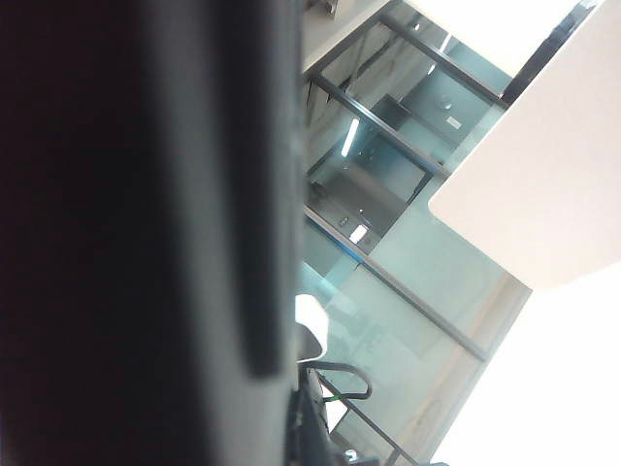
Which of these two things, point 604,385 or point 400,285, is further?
point 400,285

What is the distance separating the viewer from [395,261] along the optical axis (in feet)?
12.043

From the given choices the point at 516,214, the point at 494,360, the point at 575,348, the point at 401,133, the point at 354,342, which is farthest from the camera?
the point at 401,133

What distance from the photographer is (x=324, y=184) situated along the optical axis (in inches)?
157.09

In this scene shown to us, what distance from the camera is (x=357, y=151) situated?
404.9 cm

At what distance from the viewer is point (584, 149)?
0.685m

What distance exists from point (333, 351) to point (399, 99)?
7.787ft

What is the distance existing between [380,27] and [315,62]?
956mm

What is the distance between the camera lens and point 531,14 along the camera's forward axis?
2.746 metres

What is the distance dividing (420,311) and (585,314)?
279.8cm

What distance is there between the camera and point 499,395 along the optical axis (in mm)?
861

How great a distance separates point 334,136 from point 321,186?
1.666 feet

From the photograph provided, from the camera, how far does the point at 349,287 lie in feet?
11.880

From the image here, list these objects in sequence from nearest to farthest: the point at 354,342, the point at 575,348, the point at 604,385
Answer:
the point at 604,385
the point at 575,348
the point at 354,342

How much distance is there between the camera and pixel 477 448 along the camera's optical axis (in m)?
0.789

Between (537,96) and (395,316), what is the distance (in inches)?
118.88

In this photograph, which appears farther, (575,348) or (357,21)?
(357,21)

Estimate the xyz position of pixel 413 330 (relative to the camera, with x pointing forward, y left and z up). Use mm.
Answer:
(3512, -778, -786)

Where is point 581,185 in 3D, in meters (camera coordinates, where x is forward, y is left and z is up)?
(0.731, -0.438, 0.075)

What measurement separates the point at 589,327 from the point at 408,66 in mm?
3915

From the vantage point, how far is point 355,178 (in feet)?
13.061

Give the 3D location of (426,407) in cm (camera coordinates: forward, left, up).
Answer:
(334.9, -83.4, -132.7)
